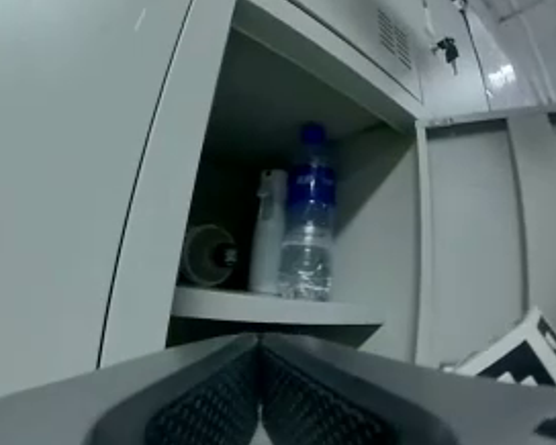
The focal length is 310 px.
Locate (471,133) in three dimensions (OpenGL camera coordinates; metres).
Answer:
(0.214, 0.092, -0.305)

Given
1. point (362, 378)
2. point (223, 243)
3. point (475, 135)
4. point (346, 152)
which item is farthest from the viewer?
point (346, 152)

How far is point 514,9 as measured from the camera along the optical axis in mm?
3305

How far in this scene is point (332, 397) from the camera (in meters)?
0.074

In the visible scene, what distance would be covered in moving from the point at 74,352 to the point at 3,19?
0.534ft

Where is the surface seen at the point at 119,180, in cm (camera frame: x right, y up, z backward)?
(-7.4, 1.9, -13.3)

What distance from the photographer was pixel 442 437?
0.051 metres

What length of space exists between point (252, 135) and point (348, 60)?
0.686 feet

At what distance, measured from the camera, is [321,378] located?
0.262 feet

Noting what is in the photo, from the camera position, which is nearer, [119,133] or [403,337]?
[119,133]

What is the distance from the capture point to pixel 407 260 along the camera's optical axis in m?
0.329

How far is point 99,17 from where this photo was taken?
0.127 metres

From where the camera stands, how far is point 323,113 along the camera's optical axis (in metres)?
0.381

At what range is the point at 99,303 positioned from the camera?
12.4 centimetres

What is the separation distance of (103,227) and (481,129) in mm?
363

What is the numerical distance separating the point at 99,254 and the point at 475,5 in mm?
5052

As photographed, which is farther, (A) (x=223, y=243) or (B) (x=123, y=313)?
(A) (x=223, y=243)

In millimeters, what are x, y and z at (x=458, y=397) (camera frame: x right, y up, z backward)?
(42, -41, -63)

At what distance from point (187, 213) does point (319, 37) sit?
196mm

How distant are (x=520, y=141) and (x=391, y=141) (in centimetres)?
15.0

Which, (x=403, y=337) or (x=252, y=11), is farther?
(x=403, y=337)

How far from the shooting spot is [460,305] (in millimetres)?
280

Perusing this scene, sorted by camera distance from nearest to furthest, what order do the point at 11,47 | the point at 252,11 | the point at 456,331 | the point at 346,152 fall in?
the point at 11,47, the point at 252,11, the point at 456,331, the point at 346,152
